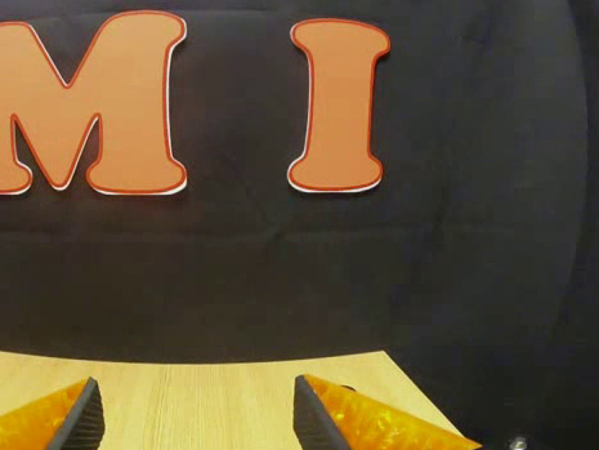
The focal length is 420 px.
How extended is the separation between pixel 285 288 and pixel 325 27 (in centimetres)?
47.7

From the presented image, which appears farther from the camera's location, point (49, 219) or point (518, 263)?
point (518, 263)

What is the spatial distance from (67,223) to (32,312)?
0.704 feet

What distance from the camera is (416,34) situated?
1.988 feet

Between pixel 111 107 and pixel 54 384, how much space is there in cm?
53.6

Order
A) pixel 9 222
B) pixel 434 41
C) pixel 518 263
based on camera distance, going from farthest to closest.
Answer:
pixel 518 263, pixel 434 41, pixel 9 222

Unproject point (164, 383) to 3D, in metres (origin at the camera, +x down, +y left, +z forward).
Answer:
(0.312, 0.213, 0.632)

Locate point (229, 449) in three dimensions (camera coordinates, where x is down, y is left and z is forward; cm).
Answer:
(35.2, 7.2, 49.0)

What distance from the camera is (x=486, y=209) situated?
73.4 centimetres

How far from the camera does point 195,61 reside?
532 mm

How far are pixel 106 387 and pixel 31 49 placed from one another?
0.63 m

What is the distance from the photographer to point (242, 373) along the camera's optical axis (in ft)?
2.27

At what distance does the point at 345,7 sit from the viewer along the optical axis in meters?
0.56

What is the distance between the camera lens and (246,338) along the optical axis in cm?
70.9

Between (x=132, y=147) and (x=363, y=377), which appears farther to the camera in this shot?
(x=363, y=377)

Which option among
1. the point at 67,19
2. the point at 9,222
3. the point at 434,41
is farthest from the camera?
the point at 434,41

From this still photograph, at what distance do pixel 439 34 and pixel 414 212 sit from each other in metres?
0.35

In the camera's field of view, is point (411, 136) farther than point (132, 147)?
Yes

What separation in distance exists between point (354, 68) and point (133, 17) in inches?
13.51

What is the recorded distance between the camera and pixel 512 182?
0.69 m

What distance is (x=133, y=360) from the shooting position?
0.68m

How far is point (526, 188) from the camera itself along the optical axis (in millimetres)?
666

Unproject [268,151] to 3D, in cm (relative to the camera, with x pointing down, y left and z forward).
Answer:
(-12.3, 4.3, 60.3)
